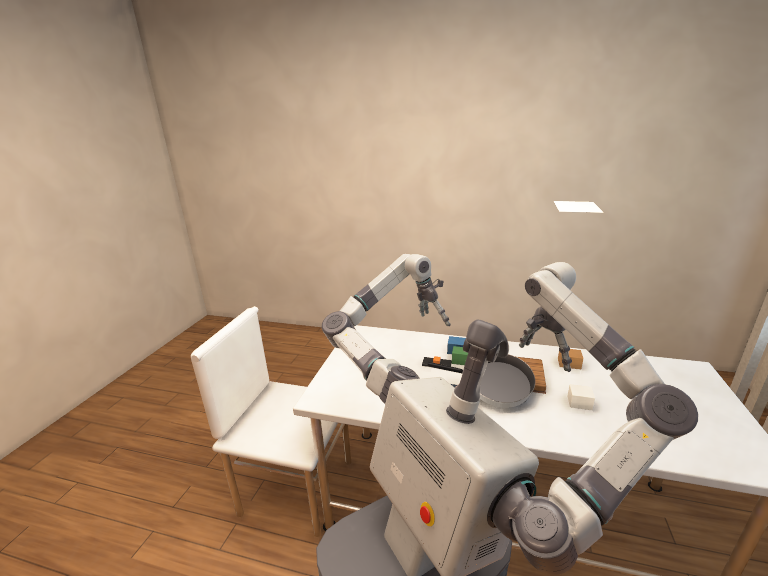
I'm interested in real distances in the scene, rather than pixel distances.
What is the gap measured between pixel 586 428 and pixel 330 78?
104.63 inches

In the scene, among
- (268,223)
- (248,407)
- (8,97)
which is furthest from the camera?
(268,223)

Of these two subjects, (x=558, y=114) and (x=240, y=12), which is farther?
(x=240, y=12)

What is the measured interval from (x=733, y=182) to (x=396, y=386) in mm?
2710

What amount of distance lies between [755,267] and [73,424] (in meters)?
4.588

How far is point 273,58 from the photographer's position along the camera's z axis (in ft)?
9.340

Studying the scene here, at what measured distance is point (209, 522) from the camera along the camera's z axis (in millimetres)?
1945

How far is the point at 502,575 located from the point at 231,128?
3295 mm

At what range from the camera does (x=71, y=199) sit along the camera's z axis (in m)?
2.638

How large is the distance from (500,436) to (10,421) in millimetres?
2976

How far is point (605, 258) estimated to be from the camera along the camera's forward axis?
2.800m

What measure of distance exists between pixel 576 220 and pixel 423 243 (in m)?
1.094

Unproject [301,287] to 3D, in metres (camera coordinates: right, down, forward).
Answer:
(-0.745, -0.005, 3.578)

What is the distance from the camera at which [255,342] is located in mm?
1997

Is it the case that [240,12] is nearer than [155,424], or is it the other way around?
[155,424]

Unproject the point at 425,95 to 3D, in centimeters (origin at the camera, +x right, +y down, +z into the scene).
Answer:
(28.1, -130.5, 268.4)

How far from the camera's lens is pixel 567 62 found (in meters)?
2.407

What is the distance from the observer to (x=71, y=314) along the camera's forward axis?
269.6cm

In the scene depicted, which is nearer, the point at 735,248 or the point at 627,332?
the point at 735,248

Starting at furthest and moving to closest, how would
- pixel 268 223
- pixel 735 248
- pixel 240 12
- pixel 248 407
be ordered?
pixel 268 223 → pixel 240 12 → pixel 735 248 → pixel 248 407

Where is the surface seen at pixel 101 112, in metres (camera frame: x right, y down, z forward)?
(-1.991, -1.237, 2.791)

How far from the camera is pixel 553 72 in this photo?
244.6 cm

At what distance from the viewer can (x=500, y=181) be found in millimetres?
2778
